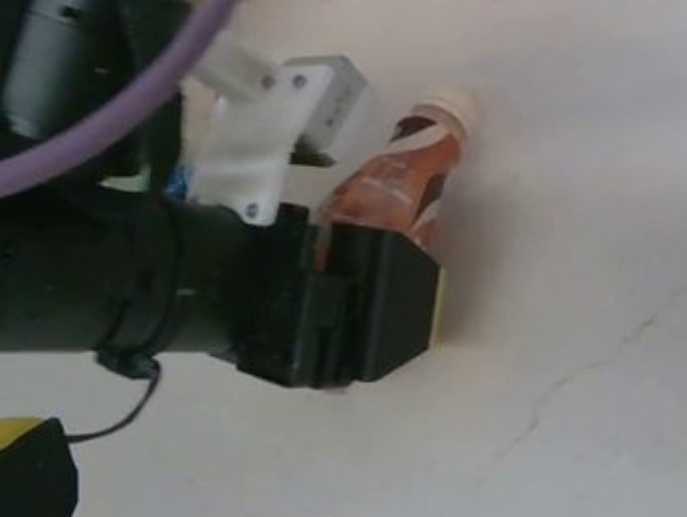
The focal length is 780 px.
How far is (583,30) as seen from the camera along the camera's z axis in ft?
1.42

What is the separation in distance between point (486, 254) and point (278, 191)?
130 millimetres

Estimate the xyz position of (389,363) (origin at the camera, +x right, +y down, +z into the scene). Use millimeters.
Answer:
(19, 40, 310)

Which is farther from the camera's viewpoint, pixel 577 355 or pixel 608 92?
pixel 608 92

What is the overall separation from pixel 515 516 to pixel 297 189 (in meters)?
0.24

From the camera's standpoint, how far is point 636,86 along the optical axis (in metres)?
0.39

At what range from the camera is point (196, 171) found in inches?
12.81

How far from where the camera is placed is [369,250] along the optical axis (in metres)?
0.30

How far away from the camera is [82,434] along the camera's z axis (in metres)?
0.48

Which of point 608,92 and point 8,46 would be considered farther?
point 608,92

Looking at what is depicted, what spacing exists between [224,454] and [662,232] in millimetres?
238

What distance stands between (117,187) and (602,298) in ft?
0.67

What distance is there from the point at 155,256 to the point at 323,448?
0.15 m

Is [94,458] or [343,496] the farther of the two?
[94,458]

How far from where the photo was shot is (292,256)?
0.29 metres

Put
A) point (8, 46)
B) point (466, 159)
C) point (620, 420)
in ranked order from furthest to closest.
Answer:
point (466, 159) → point (620, 420) → point (8, 46)

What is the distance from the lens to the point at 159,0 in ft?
0.74

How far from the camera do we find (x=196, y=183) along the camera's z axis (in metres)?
0.32

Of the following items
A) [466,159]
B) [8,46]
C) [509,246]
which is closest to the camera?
[8,46]

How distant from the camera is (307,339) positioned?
0.29 meters

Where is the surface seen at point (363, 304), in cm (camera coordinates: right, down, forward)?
(0.8, 1.7, 30.4)

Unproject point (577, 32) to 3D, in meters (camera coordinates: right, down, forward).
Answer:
(0.137, -0.133, 0.436)

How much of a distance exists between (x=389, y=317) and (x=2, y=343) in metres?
0.13
